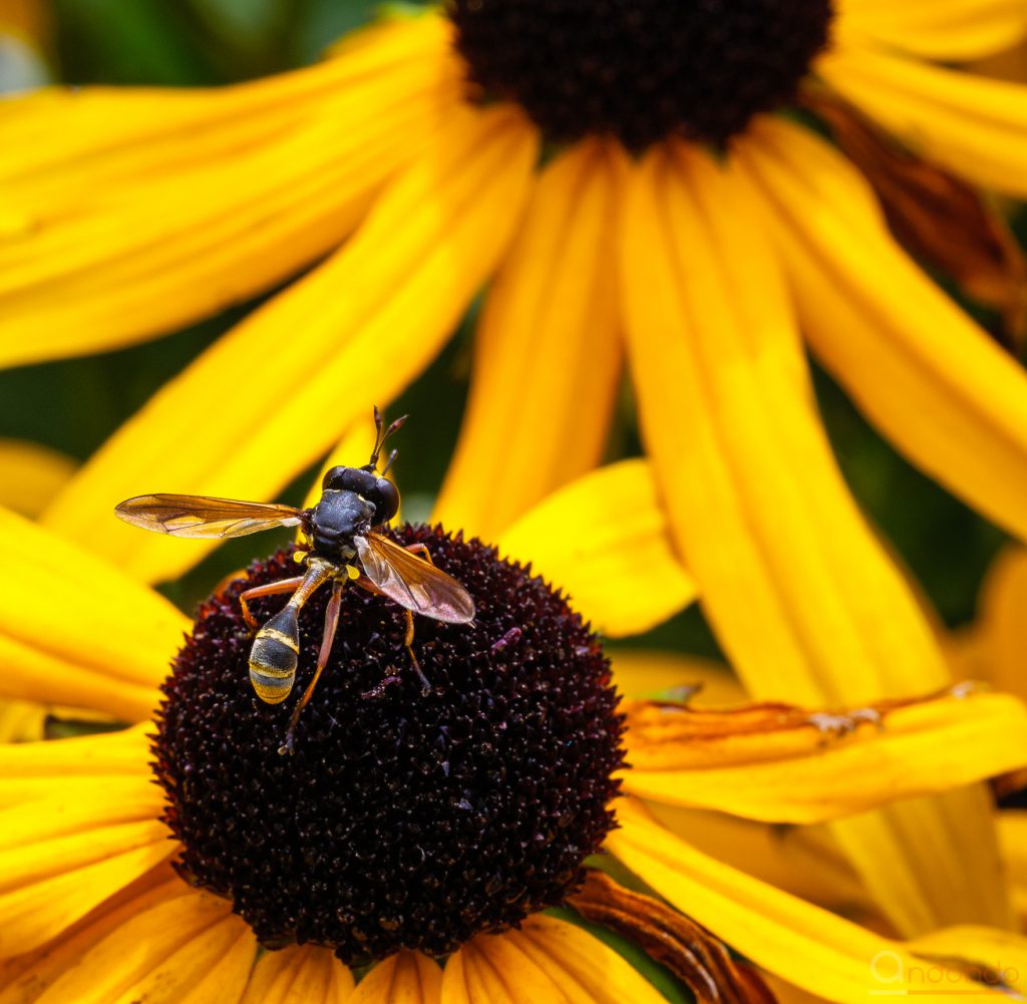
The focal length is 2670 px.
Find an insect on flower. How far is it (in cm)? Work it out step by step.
Pixel: (324, 562)
Opposite edges: (114, 510), (468, 596)
Span in the image = √((468 − 114)² + (596 − 510)²) = 364 px
Physical span ≈ 1.5 cm
Depth = focal length × physical span / span in the image = 2670 × 1.5 / 364 = 11.0 cm
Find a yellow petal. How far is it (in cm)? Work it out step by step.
Pixel: (775, 503)
Opposite edges: (646, 157), (942, 921)
Span in the image = √((942 − 646)² + (921 − 157)²) = 819 px
Physical span ≈ 3.9 cm
Depth = focal length × physical span / span in the image = 2670 × 3.9 / 819 = 12.7 cm
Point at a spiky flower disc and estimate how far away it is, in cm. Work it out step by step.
Pixel: (392, 765)
Opposite edges: (166, 814), (618, 719)
Span in the image = √((618 − 166)² + (814 − 719)²) = 462 px
Physical span ≈ 1.8 cm
Depth = focal length × physical span / span in the image = 2670 × 1.8 / 462 = 10.4 cm
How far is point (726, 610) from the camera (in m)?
0.126
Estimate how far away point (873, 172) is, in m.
0.139
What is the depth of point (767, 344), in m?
0.130
